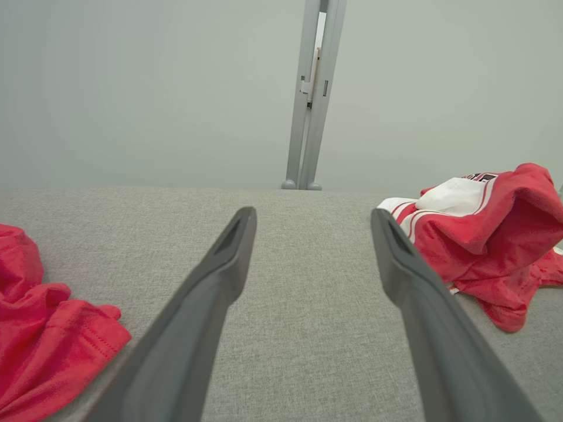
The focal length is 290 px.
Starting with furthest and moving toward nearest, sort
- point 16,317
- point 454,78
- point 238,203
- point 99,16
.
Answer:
point 454,78 > point 99,16 > point 238,203 > point 16,317

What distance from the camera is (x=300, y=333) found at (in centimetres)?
22.5

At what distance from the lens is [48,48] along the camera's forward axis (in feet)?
1.83

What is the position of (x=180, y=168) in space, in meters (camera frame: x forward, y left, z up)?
(0.727, 0.249, 0.107)

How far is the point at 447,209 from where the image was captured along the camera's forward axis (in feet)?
0.93

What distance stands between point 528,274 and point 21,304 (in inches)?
16.66

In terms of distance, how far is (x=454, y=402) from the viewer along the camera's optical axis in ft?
0.16

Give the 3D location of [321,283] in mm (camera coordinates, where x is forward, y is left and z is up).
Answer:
(270, -38, -68)

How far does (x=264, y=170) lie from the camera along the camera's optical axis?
2.498 ft

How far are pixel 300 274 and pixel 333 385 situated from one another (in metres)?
0.10

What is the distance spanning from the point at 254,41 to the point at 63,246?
20.69 inches

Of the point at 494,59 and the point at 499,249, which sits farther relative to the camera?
the point at 494,59

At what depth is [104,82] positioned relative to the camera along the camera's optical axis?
60.4 centimetres

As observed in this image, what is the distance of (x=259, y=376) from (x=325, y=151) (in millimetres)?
626

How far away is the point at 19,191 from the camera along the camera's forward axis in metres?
0.39

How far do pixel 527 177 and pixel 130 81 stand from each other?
2.290ft

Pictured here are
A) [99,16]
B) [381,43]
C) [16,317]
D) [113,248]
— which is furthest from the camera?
[381,43]

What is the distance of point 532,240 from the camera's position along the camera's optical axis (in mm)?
232

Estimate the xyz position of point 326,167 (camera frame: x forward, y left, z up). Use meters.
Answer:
(0.773, -0.123, 0.119)

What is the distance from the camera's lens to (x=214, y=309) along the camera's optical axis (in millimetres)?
72

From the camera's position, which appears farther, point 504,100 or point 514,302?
point 504,100

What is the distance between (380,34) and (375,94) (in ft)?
0.43
